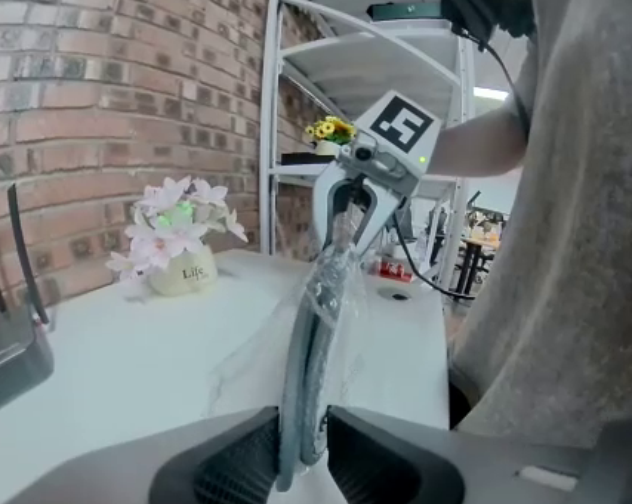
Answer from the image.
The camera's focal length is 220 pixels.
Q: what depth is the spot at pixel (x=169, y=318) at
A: 27.2 centimeters
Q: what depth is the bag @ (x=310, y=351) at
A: 10.0 centimeters
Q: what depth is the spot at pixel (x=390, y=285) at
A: 46.7 centimeters
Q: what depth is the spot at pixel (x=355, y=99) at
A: 103.8 centimeters
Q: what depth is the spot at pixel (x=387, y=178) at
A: 26.0 centimeters
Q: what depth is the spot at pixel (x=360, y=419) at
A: 7.7 centimeters
